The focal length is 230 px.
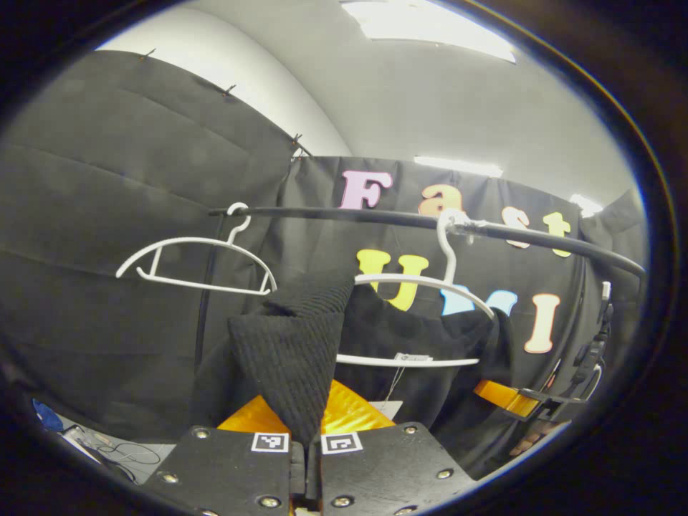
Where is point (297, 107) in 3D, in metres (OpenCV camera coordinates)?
(-0.407, -1.856, 1.943)

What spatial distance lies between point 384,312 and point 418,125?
125.79 inches

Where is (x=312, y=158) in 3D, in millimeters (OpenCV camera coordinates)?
(-185, -763, 1402)

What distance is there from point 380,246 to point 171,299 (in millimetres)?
1012

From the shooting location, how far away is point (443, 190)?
1109 millimetres

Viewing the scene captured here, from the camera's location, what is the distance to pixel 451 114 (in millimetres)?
2010

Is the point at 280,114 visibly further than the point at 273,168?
Yes

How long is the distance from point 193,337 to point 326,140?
280.0 centimetres

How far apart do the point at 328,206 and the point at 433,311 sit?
86.4 cm

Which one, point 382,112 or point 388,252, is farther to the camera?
point 382,112

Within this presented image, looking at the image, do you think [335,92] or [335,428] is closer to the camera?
[335,428]

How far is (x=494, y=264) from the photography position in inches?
34.32

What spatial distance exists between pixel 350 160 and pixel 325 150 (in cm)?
147.5

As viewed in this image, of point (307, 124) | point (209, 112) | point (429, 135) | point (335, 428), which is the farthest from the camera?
point (429, 135)

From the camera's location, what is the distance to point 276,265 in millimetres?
1163

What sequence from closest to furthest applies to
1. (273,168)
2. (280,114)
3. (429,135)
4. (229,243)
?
(229,243), (273,168), (280,114), (429,135)

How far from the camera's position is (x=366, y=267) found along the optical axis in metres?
1.093

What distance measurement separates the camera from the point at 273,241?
3.936 ft

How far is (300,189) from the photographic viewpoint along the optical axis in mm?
1352

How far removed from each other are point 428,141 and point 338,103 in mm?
1370

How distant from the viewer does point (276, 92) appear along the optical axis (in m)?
1.591

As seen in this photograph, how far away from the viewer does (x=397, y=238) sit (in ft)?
3.628

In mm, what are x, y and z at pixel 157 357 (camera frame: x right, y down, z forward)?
(-781, 504, 648)
